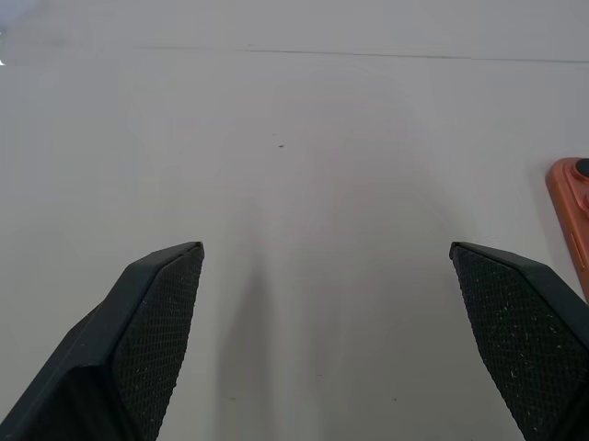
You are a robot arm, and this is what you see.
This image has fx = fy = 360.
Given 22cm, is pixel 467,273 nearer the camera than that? yes
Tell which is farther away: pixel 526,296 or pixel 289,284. pixel 289,284
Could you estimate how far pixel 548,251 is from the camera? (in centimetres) Somewhere near 14.5cm.
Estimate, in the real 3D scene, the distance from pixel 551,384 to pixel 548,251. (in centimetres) Looks like 10.3cm.
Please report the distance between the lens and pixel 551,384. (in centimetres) Somewhere near 6.2cm.
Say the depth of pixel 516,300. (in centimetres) 7.2cm, roughly.
